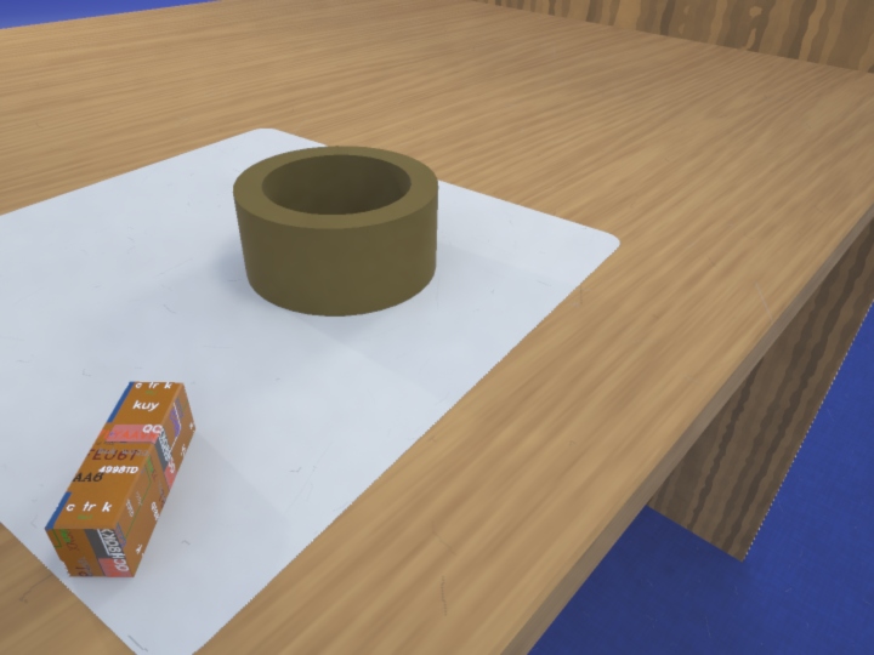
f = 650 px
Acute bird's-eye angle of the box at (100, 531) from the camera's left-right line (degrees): 90
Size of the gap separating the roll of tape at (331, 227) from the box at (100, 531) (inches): 3.4
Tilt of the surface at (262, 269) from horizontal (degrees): 90
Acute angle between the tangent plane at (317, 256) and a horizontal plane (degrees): 90
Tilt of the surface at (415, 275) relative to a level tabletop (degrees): 90
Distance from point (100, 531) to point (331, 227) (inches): 6.2
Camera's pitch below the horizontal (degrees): 36
